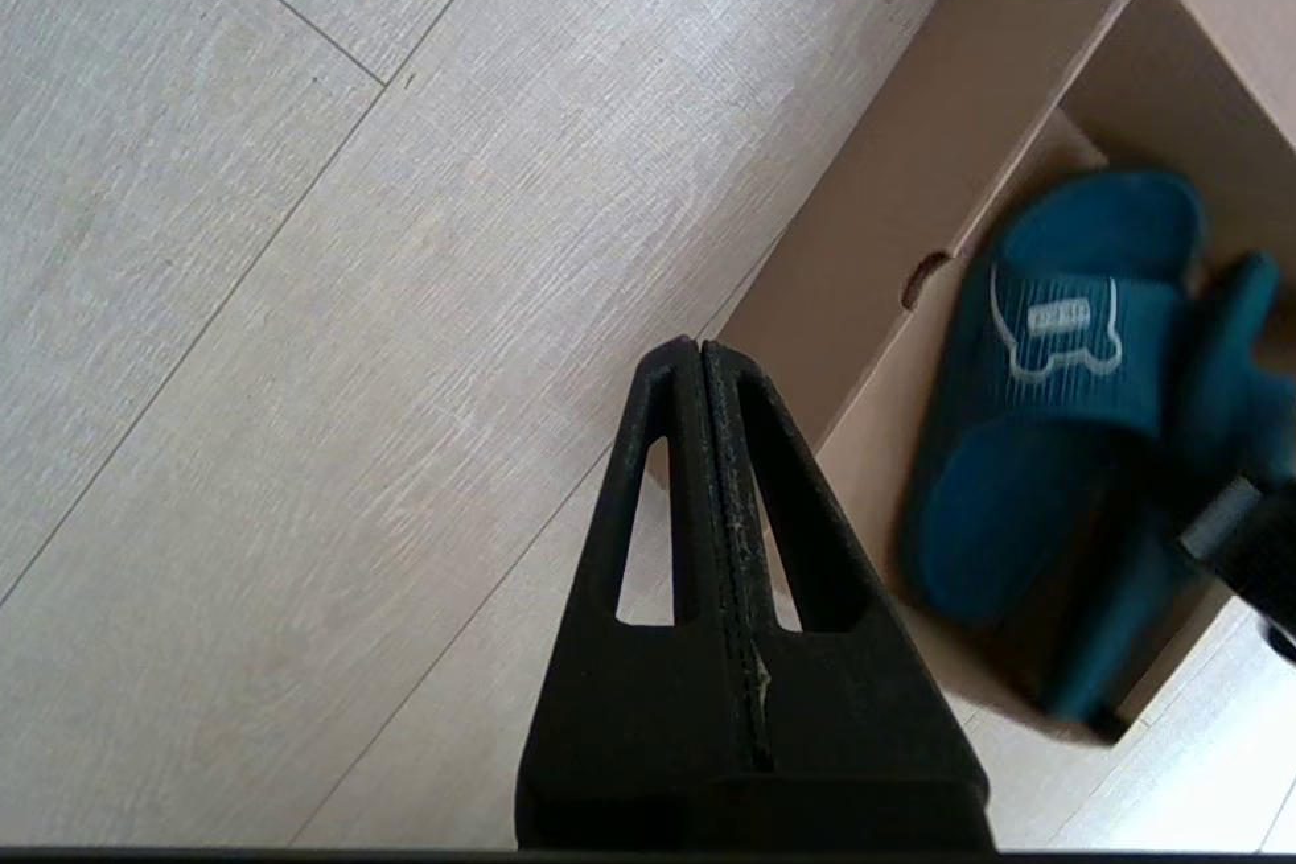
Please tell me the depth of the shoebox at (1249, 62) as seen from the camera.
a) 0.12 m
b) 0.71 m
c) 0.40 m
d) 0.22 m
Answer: c)
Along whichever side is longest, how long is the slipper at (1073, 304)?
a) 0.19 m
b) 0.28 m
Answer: b)
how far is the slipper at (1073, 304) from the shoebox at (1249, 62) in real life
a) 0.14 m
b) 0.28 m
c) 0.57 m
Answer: a)
